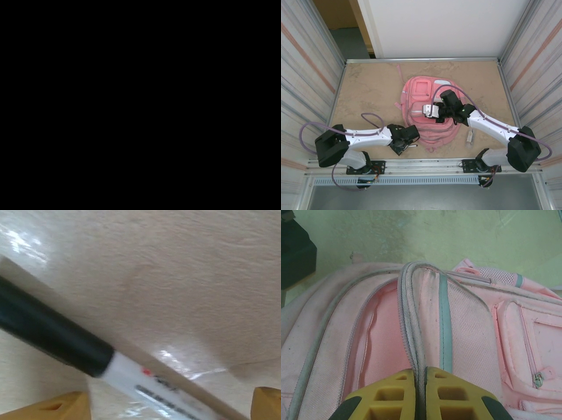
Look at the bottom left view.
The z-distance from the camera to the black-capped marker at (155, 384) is 9.2 cm.
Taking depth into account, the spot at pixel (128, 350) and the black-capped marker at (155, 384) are 1.4 cm apart.
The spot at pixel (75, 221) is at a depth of 7.6 cm.
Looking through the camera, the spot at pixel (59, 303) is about 8.6 cm away.
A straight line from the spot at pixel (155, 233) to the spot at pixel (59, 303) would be 3.5 cm long.
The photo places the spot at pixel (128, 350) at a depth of 9.3 cm.
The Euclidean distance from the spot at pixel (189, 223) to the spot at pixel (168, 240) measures 0.8 cm.
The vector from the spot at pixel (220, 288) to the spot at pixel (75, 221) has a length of 4.6 cm.
